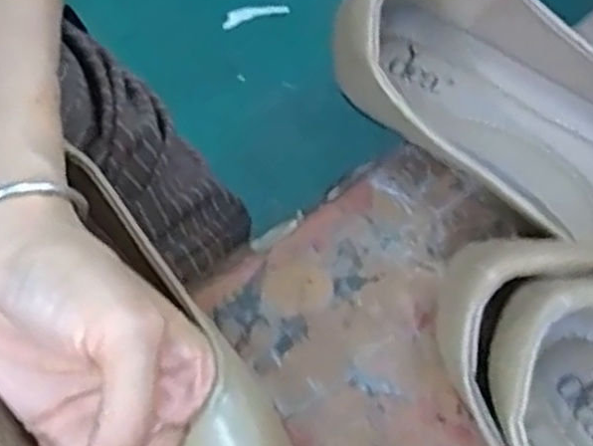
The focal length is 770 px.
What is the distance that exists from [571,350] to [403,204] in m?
0.100

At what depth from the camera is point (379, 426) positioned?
0.307m

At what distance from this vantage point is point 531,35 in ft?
1.094

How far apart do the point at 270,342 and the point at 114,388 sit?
0.315ft

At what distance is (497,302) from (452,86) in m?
0.131

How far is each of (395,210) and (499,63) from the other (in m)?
0.084

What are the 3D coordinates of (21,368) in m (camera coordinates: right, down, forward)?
(-0.095, 0.050, 0.274)

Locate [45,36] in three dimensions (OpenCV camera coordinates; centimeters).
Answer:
(-9.4, -7.0, 29.3)

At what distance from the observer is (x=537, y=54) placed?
1.109 ft

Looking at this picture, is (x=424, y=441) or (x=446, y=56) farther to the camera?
(x=446, y=56)

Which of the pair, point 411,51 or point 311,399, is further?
point 411,51

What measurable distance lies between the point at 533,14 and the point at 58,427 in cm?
25.0

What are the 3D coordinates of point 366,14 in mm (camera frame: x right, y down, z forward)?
(28, -83, 304)

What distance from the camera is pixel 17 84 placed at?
0.278 meters

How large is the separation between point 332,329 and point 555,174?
11.9 centimetres

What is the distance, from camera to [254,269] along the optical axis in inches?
13.15

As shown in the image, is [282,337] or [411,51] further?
[411,51]

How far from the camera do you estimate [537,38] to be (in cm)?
33.2

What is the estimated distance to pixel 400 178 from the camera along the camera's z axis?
347 mm

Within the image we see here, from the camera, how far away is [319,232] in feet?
1.104

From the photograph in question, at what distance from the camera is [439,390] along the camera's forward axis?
1.012 feet
